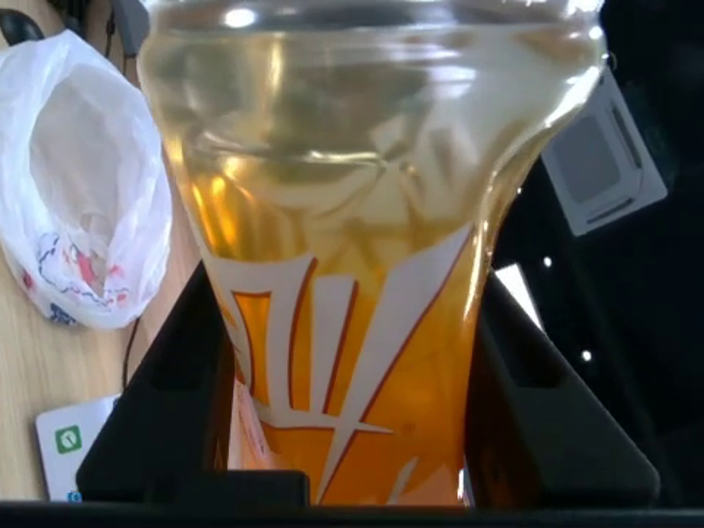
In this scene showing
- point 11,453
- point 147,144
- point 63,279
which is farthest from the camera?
point 147,144

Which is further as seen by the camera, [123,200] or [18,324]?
[123,200]

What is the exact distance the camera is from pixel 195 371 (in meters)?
0.08

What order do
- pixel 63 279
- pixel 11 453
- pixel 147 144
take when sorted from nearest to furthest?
pixel 11 453 → pixel 63 279 → pixel 147 144

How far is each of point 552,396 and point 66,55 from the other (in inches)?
20.21

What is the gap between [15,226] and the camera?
362mm

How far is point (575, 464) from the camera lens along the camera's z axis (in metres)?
0.07

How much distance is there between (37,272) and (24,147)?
11.3 cm

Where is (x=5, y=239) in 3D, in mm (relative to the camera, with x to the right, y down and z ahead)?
(-272, -19, 347)

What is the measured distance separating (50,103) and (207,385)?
0.56 m

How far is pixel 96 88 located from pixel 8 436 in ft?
1.23

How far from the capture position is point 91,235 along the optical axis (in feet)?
1.96

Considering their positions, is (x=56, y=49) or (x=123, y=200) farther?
(x=123, y=200)

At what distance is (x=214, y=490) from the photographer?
59 millimetres

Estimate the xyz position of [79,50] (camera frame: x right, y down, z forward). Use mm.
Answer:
(-266, -209, 440)

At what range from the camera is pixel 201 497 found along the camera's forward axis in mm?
58

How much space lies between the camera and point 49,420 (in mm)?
338

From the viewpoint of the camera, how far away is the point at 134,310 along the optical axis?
1.747 ft

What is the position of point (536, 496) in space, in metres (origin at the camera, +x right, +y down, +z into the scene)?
(0.025, 0.032, 0.067)

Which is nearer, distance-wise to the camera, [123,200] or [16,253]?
[16,253]

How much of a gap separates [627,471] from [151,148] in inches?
24.17

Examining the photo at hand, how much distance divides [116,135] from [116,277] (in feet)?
0.59

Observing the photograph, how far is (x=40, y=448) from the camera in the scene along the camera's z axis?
1.089ft
